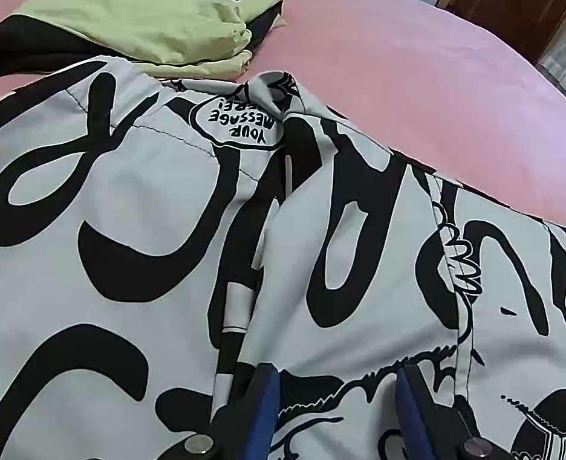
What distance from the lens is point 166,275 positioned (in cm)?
12.8

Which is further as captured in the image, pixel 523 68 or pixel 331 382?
pixel 523 68

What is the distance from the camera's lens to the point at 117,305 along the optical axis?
0.387 feet

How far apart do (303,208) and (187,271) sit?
0.047 m

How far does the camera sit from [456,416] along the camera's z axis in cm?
7.7

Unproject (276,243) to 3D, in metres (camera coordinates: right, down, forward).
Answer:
(-0.002, 0.004, 0.128)

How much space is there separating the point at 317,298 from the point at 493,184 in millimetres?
251

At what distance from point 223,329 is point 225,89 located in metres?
0.137

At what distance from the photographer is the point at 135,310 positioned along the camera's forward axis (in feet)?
0.389

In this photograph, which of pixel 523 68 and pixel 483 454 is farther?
pixel 523 68

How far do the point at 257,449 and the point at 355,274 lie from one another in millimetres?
69

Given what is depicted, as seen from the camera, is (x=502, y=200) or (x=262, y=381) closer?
(x=262, y=381)

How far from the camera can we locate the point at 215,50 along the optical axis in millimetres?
287

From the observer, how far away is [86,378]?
10.1cm

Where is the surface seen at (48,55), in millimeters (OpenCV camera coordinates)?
(-194, -148, 237)

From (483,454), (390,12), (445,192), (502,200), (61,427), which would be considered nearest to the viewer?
(483,454)

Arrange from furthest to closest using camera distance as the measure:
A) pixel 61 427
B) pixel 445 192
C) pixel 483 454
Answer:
pixel 445 192 > pixel 61 427 > pixel 483 454

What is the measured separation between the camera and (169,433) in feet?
0.320

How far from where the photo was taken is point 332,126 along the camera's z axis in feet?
0.558

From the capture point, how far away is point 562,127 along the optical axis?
1.759 feet

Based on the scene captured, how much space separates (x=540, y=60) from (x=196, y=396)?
1993 mm

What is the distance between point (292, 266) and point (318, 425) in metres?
0.052

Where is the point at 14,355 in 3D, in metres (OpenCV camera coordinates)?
(-0.093, 0.037, 0.097)
